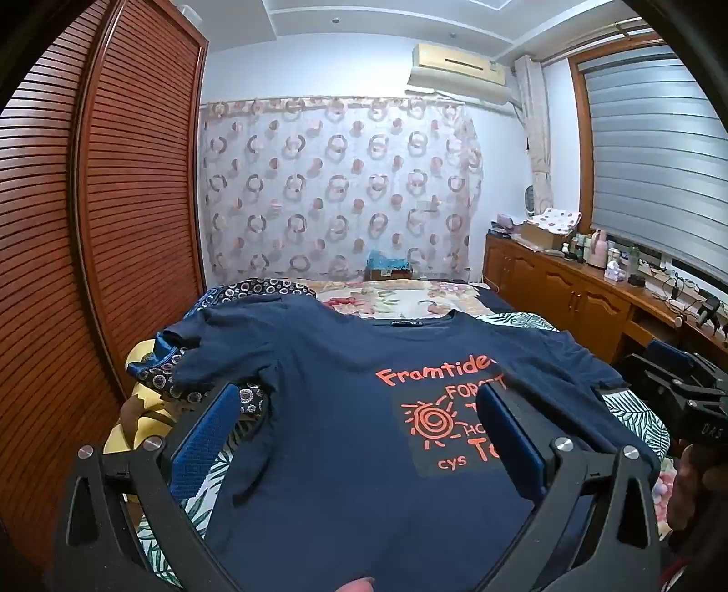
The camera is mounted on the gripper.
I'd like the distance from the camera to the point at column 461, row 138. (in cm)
approx. 179.5 cm
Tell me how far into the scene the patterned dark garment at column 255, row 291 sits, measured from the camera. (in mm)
approx. 440 mm
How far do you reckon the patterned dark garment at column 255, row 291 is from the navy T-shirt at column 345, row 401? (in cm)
approx. 24.4 cm
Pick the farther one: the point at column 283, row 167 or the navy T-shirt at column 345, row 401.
the point at column 283, row 167
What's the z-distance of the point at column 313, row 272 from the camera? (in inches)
approx. 83.0 in
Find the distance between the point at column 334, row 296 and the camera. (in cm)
approx. 134.6 cm
